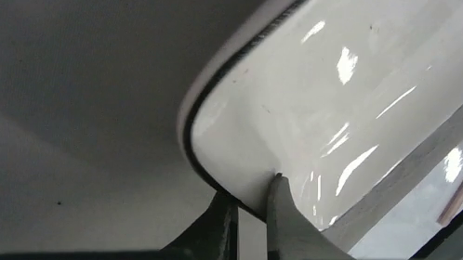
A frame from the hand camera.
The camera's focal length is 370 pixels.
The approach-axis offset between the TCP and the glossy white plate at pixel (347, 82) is 1.7 inches.
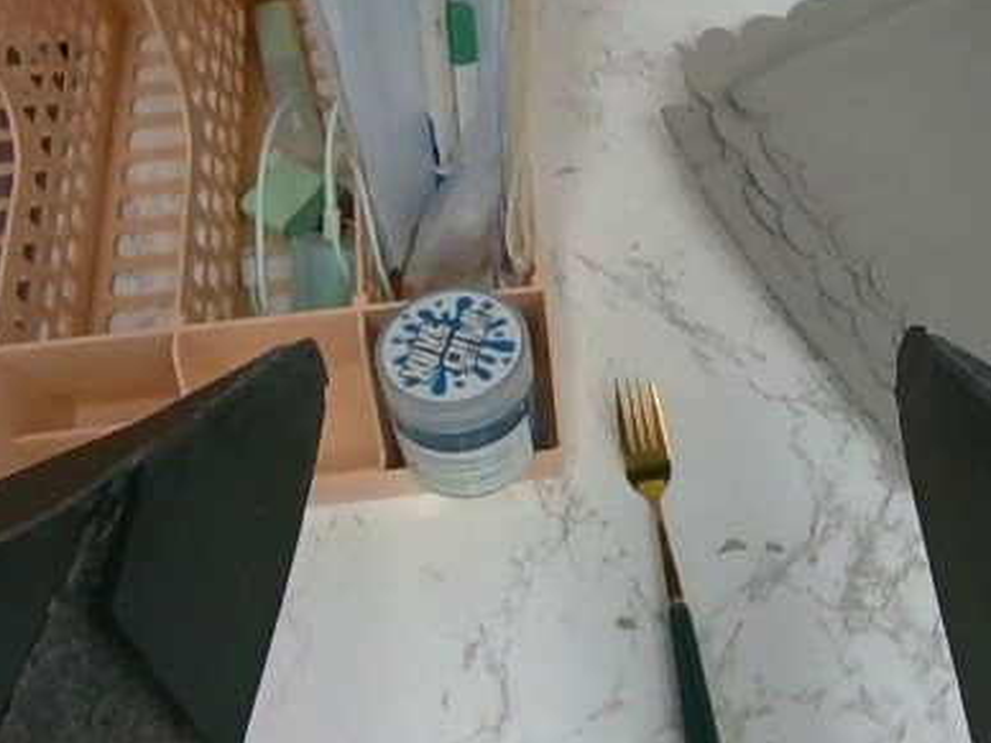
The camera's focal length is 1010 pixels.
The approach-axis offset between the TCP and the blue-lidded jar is 5.7 inches.
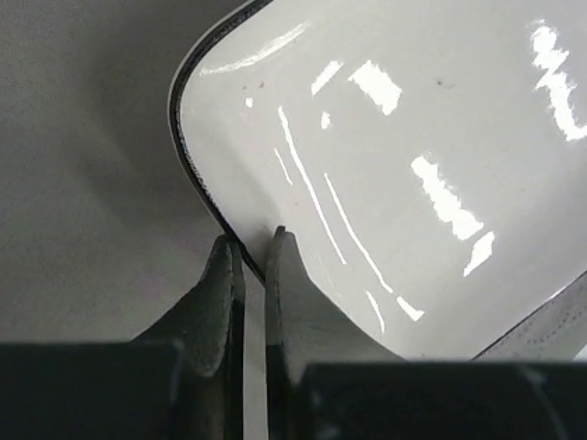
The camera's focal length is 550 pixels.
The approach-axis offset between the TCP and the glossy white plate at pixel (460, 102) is 2.1 inches.
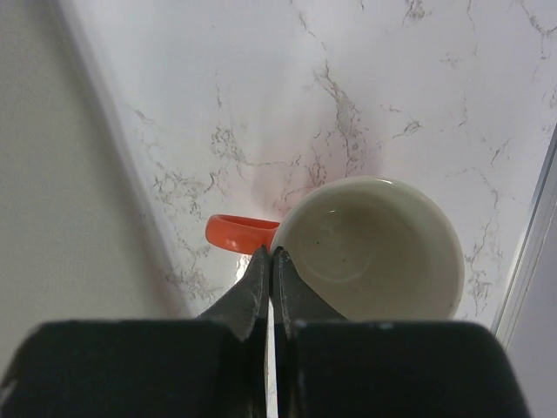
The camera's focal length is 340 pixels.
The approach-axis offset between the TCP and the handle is 0.9 inches.
